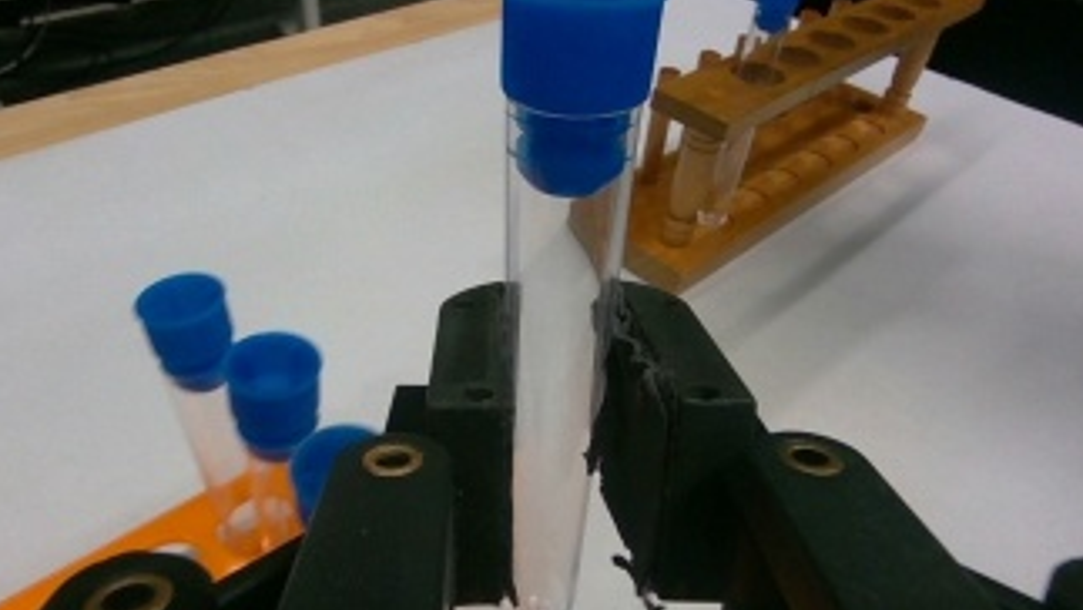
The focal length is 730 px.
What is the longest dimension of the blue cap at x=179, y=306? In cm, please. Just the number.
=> 2.2
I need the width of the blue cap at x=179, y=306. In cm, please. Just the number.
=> 1.4
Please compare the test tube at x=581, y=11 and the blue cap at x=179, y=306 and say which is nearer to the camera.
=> test tube
